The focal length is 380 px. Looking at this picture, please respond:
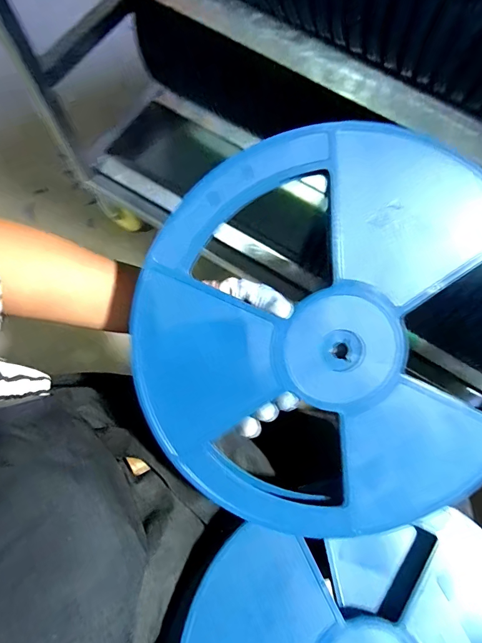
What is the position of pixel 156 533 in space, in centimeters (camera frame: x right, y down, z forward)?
(-7.5, 19.1, 32.8)

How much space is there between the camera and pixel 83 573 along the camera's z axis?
0.784ft

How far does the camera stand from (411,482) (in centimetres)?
31.0

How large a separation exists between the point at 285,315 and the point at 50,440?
18.7cm

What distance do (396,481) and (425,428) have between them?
0.173 feet

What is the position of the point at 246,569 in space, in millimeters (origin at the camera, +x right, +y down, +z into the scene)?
(6, 228, 329)

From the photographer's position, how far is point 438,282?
0.287 metres

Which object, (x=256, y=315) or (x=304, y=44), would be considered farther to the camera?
(x=304, y=44)

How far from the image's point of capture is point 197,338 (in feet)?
0.992

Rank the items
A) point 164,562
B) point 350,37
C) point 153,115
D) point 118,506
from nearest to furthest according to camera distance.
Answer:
point 118,506, point 164,562, point 350,37, point 153,115

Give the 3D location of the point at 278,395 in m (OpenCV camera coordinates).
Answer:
(0.031, 0.062, 0.302)

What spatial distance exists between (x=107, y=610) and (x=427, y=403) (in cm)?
28.5

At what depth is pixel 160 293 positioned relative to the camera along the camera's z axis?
29.5 centimetres

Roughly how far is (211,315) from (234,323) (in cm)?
1.9

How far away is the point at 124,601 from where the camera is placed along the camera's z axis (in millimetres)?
267

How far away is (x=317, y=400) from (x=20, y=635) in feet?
0.773

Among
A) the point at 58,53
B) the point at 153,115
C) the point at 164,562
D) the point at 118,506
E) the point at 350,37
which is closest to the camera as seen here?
the point at 118,506

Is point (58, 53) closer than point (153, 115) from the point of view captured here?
Yes

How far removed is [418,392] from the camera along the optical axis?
297 millimetres

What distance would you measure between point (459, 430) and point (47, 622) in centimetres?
32.0

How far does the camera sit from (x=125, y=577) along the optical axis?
0.270m

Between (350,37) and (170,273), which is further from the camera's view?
(350,37)

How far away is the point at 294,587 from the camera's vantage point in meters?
0.324
